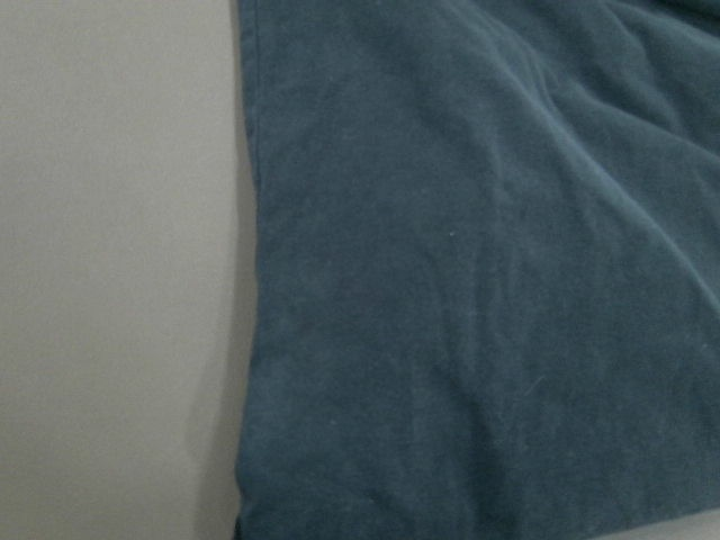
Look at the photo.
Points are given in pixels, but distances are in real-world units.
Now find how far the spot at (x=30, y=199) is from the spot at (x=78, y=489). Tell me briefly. Roughly 9.0 cm.
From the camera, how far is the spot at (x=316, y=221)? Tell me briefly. About 17.6 cm.
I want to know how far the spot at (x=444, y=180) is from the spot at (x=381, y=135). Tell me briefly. roughly 2.8 cm
